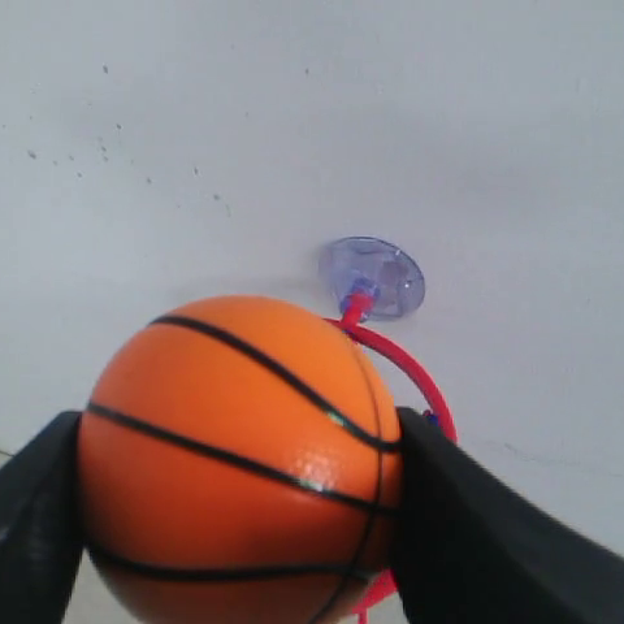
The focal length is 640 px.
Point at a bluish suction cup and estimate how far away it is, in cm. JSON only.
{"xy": [365, 265], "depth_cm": 22.5}
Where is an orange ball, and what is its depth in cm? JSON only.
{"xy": [242, 464], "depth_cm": 8.8}
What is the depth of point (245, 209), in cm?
23.7
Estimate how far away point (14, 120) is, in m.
0.26
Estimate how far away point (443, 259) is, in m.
0.21
